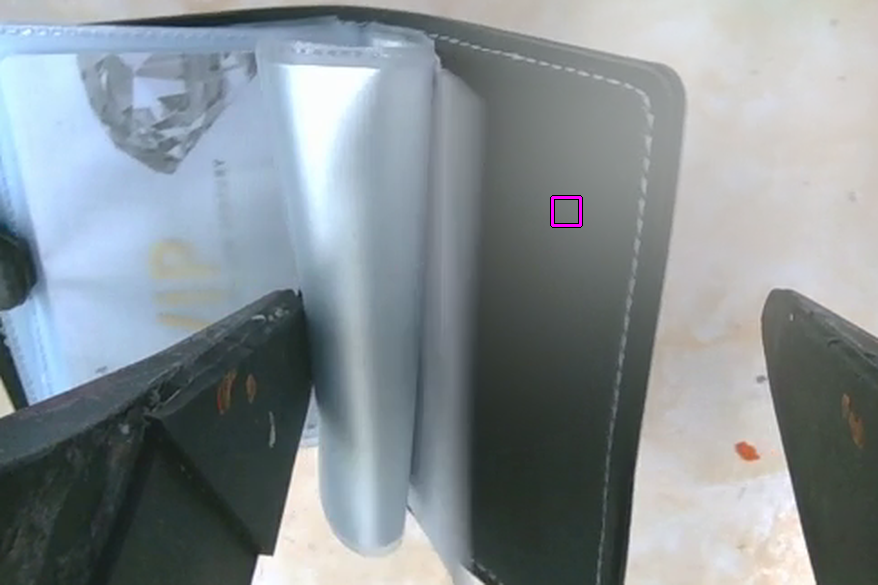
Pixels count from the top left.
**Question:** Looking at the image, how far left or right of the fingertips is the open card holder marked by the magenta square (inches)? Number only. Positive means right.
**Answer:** 0.2

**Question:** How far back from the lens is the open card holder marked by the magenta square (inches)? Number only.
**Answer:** 5.2

